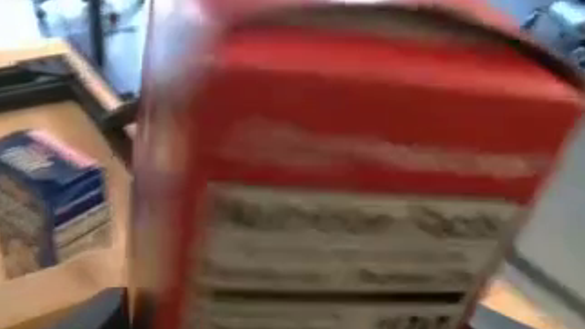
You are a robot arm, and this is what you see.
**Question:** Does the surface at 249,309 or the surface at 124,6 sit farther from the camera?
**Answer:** The surface at 124,6.

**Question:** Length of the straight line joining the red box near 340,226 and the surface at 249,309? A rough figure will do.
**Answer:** About 15 mm.

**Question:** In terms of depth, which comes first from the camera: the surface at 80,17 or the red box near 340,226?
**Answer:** The red box near 340,226.

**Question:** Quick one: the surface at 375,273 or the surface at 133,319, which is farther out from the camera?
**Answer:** The surface at 133,319.

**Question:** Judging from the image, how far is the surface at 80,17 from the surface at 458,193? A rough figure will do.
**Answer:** About 3331 mm.

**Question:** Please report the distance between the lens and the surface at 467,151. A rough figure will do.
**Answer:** About 63 mm.

